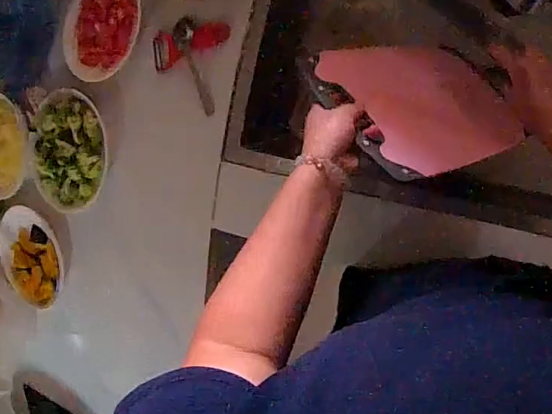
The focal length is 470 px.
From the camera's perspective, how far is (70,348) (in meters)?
0.832

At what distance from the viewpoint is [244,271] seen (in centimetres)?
41.7

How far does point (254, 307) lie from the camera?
0.398 m

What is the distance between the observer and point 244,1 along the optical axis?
62.2cm

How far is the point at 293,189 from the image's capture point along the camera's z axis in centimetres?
43.6

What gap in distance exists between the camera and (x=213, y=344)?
387mm

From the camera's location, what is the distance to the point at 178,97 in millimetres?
680

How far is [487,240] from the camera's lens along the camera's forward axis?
1.775 ft

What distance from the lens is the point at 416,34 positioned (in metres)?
0.701

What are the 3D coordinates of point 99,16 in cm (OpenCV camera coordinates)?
(-29.9, -28.5, 66.9)

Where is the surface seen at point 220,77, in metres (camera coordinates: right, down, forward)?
(-0.084, -0.180, 0.652)
